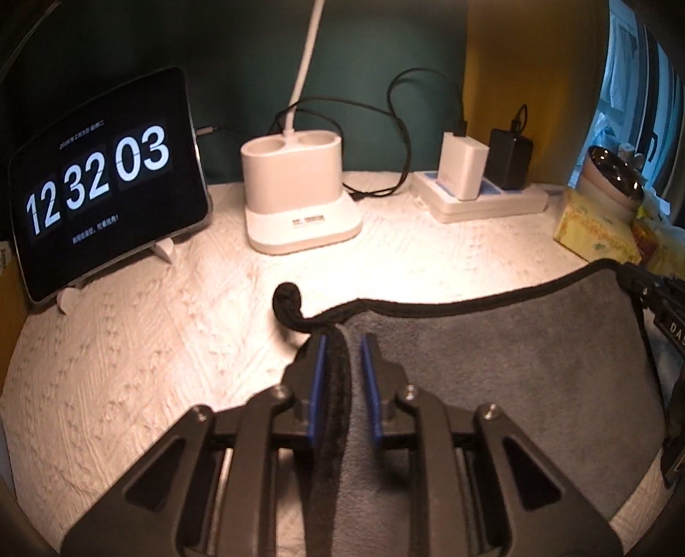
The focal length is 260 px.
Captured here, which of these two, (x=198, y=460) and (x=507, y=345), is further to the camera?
(x=507, y=345)

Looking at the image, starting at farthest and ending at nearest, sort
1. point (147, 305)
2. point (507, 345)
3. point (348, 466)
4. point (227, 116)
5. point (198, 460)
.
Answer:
point (227, 116), point (147, 305), point (507, 345), point (348, 466), point (198, 460)

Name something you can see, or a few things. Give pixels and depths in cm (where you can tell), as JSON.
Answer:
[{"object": "grey towel", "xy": [492, 364], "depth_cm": 12.9}, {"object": "clock tablet", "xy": [107, 180]}]

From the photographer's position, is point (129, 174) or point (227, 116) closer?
point (129, 174)

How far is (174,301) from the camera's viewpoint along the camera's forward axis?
16.8 cm

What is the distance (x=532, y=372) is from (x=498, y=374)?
27 mm

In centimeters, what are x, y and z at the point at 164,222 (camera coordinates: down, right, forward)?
(-5.1, -16.2, 19.8)

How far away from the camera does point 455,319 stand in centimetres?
15.3

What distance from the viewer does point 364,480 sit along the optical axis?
0.082 m

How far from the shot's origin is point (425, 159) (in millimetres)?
279

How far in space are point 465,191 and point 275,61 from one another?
22.6 cm

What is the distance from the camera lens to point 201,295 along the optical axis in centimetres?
17.3

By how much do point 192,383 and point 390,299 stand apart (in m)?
0.138

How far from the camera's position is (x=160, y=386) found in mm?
122

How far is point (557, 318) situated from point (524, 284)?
4.5 centimetres

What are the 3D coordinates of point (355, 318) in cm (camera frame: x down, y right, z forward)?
(2.4, 0.9, 15.2)

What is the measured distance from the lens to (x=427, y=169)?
0.287 m

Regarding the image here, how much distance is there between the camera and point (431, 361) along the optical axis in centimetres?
13.3
